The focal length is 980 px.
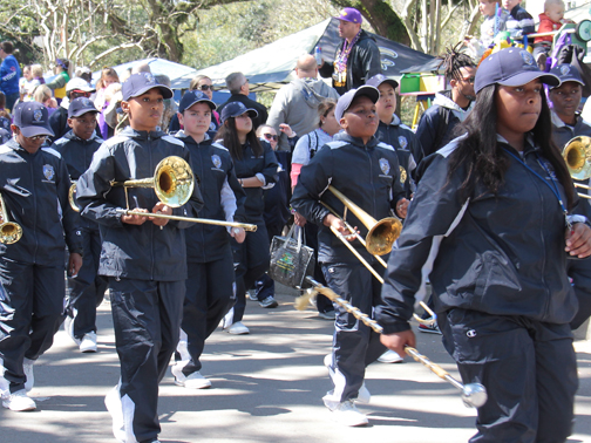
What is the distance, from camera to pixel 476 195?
3765mm

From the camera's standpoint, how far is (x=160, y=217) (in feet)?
17.4

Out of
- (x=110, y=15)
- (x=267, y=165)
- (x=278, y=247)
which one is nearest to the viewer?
(x=278, y=247)

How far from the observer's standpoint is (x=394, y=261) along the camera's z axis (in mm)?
3925

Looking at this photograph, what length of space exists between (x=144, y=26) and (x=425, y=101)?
2015 centimetres

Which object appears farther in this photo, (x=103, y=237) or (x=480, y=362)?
(x=103, y=237)

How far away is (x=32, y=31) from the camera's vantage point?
40.0 m

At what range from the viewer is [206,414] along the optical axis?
643 centimetres

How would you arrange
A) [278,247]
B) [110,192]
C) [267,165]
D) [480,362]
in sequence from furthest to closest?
[267,165]
[278,247]
[110,192]
[480,362]

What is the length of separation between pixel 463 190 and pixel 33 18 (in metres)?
34.9

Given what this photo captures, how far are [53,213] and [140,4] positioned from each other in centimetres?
2597

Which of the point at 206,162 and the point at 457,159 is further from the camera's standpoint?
the point at 206,162

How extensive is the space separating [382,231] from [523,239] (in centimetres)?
201

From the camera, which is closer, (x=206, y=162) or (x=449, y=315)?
(x=449, y=315)

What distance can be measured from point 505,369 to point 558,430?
345 mm

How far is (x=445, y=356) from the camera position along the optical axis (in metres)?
8.15

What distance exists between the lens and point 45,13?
104 feet

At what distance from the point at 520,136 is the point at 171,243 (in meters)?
2.26

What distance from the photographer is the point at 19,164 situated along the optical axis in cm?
666

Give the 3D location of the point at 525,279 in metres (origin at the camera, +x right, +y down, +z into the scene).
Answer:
(0.84, 0.22, 3.71)

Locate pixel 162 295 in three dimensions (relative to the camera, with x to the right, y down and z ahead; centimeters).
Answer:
(-74, 42, 544)

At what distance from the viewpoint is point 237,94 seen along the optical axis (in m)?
10.6

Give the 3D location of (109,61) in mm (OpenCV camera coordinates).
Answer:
(-7898, -6818, 41405)
